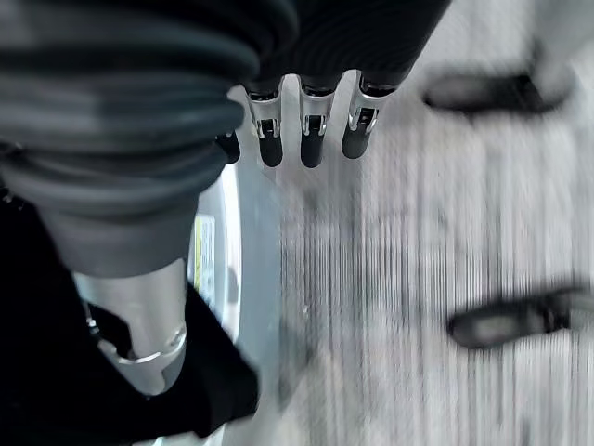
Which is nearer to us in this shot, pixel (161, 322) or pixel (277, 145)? pixel (161, 322)
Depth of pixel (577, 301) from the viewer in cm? 38.7 cm
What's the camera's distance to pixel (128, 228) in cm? 5.8 cm
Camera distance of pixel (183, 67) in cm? 4.8 cm
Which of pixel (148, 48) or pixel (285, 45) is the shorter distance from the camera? pixel (148, 48)
